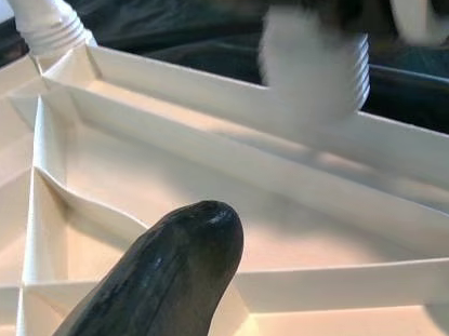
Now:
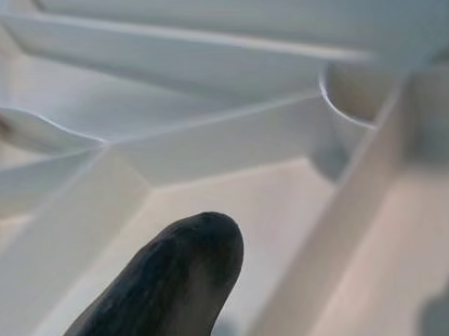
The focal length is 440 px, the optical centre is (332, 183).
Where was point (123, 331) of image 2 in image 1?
on the gripper
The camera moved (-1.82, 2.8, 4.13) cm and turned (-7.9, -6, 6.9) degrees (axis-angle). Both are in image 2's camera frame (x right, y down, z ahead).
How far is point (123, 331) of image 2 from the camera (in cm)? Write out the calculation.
In image 1: it moves with the camera, so can't triangulate
Depth: about 5.9 cm
